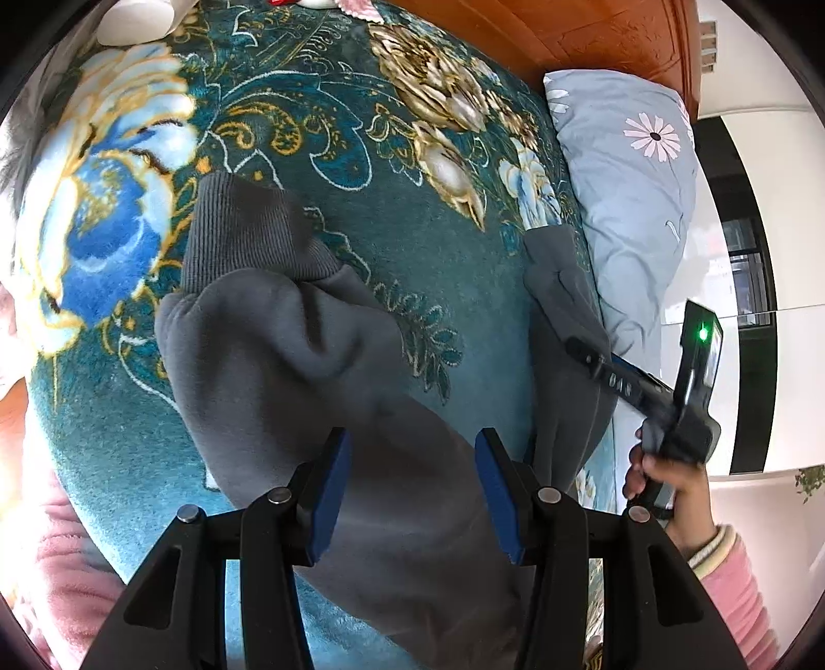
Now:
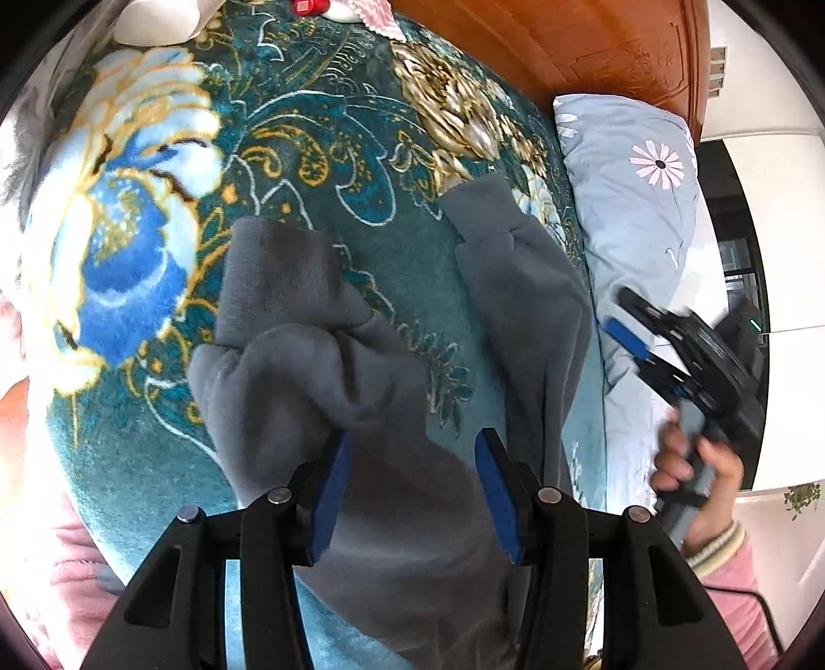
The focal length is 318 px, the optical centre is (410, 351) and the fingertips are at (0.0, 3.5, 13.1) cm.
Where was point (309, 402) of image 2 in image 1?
[269, 347]
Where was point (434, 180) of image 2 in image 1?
[415, 149]
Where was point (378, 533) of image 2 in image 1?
[354, 499]
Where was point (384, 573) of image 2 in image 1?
[364, 547]
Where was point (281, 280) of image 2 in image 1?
[243, 232]
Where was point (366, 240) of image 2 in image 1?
[341, 204]
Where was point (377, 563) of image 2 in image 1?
[355, 533]
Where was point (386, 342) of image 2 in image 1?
[357, 295]
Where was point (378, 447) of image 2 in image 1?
[352, 405]
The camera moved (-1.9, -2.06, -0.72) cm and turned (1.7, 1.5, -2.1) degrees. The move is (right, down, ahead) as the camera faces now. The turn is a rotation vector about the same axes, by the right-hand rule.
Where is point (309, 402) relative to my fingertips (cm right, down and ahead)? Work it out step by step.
Same point in image 1: (269, 347)
Lens distortion: too large to triangulate
Estimated depth ≈ 12.4 cm
Right of the camera ≈ -4.1 cm
Down from the camera ≈ 2.1 cm
From the fingertips = (right, down, depth) - fingertips = (-4.1, 2.1, 12.4) - (0.0, 3.5, 13.1) = (-4.1, -1.4, -0.7) cm
Between the fingers? maybe
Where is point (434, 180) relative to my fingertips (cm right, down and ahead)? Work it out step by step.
Same point in image 1: (415, 149)
Lens distortion: too large to triangulate
Estimated depth ≈ 26.2 cm
Right of the camera ≈ 2.2 cm
Down from the camera ≈ -15.9 cm
From the fingertips = (right, down, depth) - fingertips = (2.2, -15.9, 26.2) - (0.0, 3.5, 13.1) = (2.2, -19.4, 13.1) cm
Between the fingers? no
